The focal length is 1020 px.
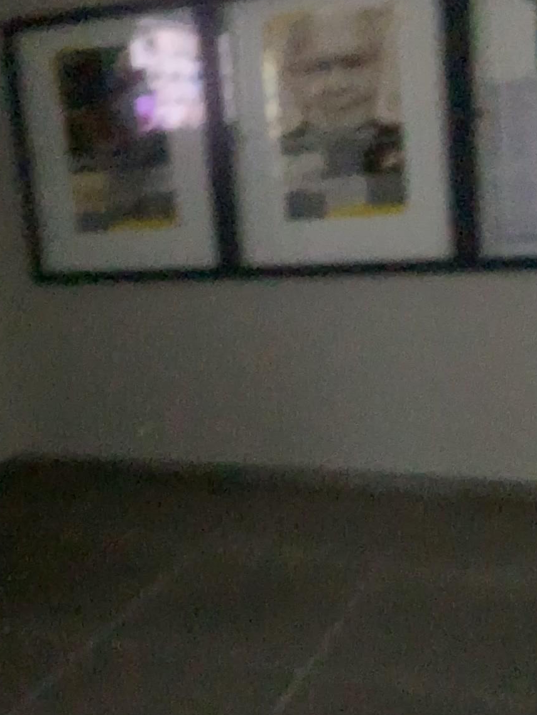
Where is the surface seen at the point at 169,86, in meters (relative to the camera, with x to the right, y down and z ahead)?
(-0.39, -1.09, 4.02)

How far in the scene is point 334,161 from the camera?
3.86 m

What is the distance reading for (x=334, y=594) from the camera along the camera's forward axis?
10.6 feet

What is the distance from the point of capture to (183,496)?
4.19m

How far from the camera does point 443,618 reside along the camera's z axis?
302 centimetres

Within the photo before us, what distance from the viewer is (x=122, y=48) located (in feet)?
13.3

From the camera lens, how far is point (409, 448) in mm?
4008

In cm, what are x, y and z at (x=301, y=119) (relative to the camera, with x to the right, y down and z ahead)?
(13, -92, 387)

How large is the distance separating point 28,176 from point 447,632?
2649 millimetres

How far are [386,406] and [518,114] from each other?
1216 millimetres

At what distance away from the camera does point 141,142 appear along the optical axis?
4139 millimetres

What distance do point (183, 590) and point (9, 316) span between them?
1.81 m

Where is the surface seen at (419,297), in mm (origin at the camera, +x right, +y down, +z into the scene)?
(573, -226, 3860)

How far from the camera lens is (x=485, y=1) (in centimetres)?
349

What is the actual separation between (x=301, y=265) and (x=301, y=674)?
5.68ft

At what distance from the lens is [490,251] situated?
3.72 metres
